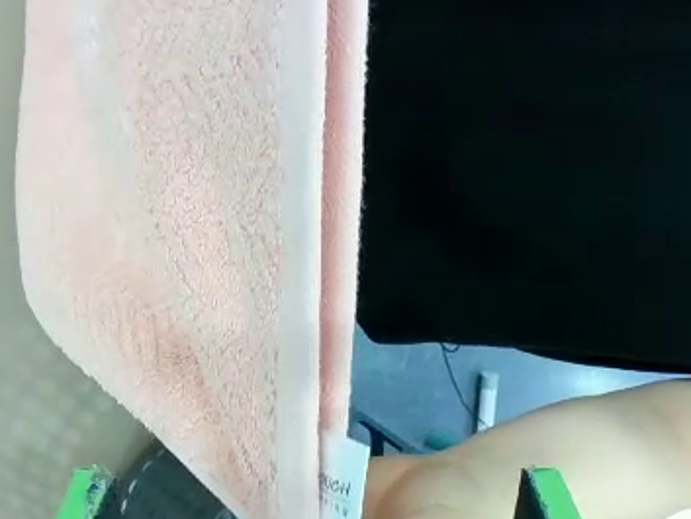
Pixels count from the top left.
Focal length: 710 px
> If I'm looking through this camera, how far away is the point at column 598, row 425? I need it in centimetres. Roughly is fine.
I'd estimate 44 centimetres.
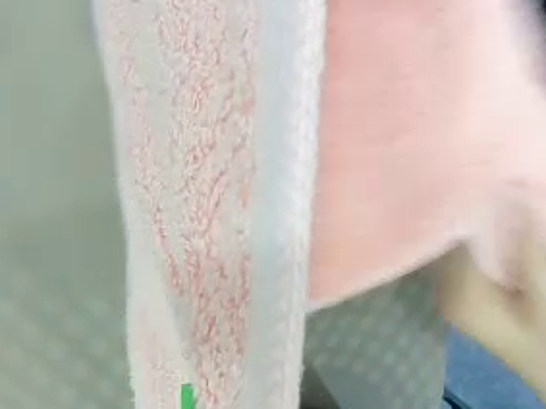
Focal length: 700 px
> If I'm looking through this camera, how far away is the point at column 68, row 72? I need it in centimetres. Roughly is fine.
I'd estimate 48 centimetres.
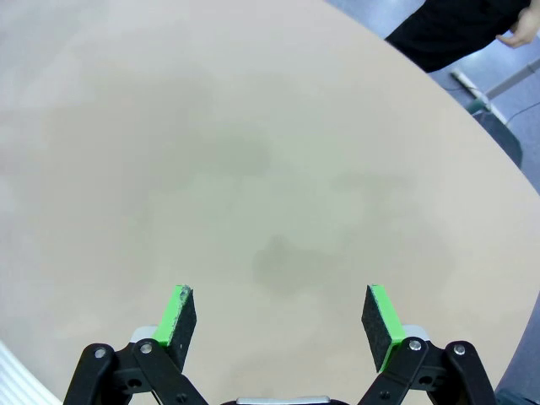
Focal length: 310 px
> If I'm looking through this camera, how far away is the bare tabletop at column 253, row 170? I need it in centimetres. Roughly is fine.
I'd estimate 29 centimetres.
